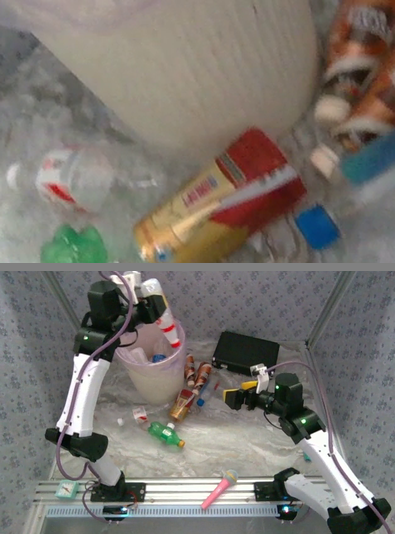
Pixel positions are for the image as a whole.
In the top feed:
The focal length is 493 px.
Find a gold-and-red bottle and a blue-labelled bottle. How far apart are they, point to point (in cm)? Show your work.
Gold-and-red bottle: at (217, 210), depth ≈ 38.9 cm
Blue-labelled bottle: at (392, 151), depth ≈ 36.2 cm
Difference across the image ≈ 13.7 cm
Depth difference = 38.9 - 36.2 = 2.7 cm
Distance = sqrt(difference across the image^2 + depth difference^2) = sqrt(13.7^2 + 2.7^2) = 14.0 cm
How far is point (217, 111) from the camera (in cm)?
41.9
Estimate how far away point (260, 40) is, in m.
0.392
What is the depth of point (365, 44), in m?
0.444
